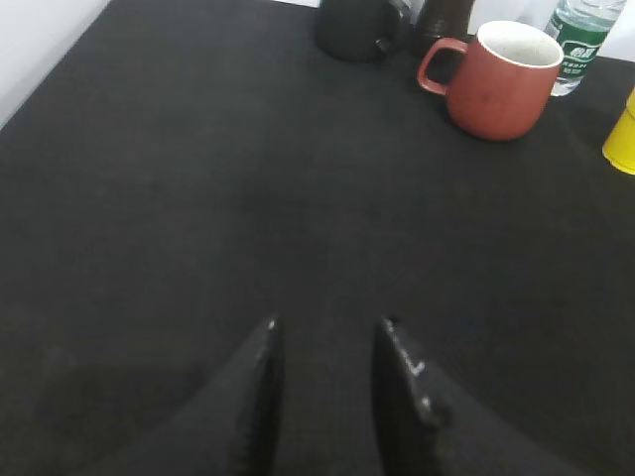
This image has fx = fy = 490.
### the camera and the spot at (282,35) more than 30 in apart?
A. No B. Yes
A

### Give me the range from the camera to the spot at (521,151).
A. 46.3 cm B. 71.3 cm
A

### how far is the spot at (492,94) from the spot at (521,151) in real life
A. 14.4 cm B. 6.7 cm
B

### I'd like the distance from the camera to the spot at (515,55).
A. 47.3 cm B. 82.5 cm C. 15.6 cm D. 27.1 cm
A

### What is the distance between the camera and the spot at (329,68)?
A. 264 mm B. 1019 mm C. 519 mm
C

